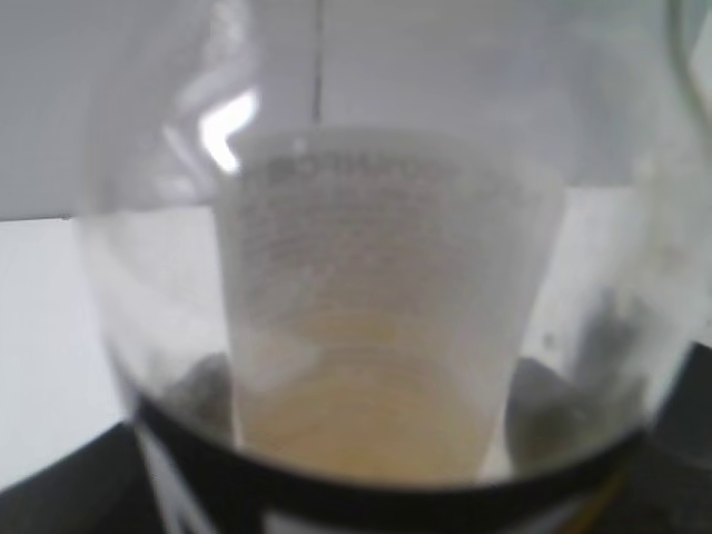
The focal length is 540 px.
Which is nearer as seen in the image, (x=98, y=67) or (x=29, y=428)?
(x=29, y=428)

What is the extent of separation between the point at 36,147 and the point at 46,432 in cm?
15.3

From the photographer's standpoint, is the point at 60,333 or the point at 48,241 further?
the point at 48,241

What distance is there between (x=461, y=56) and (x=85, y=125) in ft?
0.615

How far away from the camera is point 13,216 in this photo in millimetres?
276

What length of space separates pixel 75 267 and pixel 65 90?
0.083 meters

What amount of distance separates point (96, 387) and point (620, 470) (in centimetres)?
15.9

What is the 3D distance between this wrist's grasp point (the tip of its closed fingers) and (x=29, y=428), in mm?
112

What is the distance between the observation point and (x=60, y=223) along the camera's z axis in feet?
0.841

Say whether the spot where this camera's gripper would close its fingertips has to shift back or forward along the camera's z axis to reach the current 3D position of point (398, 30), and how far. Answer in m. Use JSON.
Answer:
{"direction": "forward", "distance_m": 0.146}

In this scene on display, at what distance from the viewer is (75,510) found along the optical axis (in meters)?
0.065

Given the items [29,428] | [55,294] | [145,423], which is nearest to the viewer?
[145,423]

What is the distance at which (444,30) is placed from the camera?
0.273m

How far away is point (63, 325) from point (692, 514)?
20.1 cm

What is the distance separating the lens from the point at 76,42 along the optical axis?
23.8cm

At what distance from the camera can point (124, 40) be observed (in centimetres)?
24.2

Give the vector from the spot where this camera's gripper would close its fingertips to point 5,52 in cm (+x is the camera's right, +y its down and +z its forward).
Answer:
(-15.3, -11.7, 11.4)

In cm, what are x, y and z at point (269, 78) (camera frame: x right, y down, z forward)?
(-4.4, -8.5, 26.9)

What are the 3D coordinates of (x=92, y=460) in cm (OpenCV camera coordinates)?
(-3.8, 2.9, 7.8)

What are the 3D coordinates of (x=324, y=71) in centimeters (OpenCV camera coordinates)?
(-1.7, -8.9, 27.1)

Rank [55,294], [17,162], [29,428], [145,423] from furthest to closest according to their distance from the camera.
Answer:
[17,162], [55,294], [29,428], [145,423]

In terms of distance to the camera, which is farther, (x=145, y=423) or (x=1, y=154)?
(x=1, y=154)

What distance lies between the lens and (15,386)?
177mm

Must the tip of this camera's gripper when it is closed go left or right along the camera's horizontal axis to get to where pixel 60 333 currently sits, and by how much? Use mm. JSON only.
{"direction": "left", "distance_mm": 109}

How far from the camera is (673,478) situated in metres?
0.073

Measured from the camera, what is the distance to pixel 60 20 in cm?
23.1
